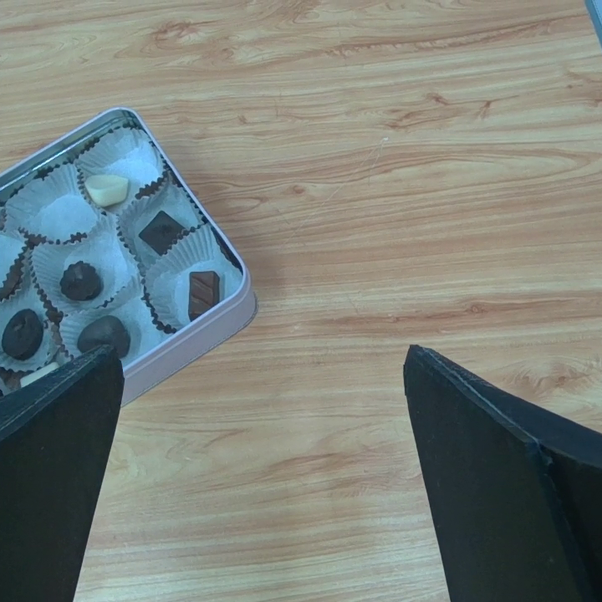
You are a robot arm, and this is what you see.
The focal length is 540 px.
Which way, and how far, should the hand shift sideways to be centered on the tin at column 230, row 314? Reply in plain English.

With respect to the gripper tips, the lateral displacement of the tin is 2 cm to the left.

11 cm forward along the gripper axis — would that still leave it short of the tin? Answer yes or no.

Yes

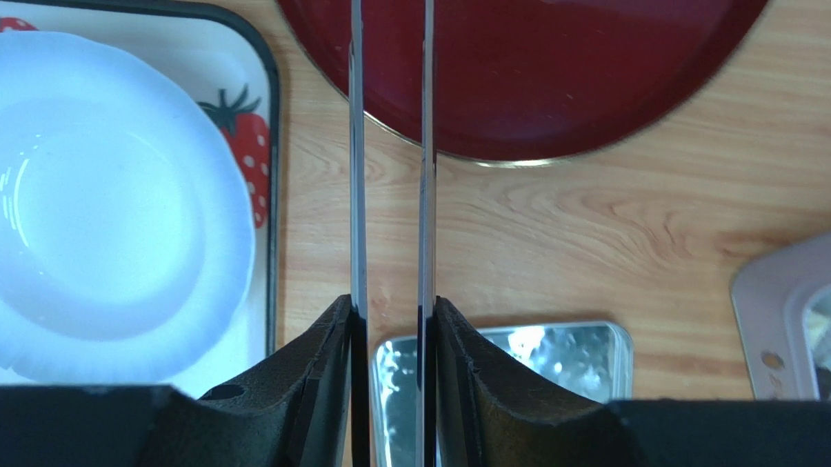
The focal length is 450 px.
Which way, and how far, should the hand shift sideways to be centered on the white plate at column 83, row 207? Reply in plain English.

With respect to the gripper tips, the lateral displacement of the white plate at column 83, row 207 is 20 cm to the left.

20 cm forward along the gripper axis — would that still leave it short of the white plate at column 83, row 207? Answer yes or no.

No

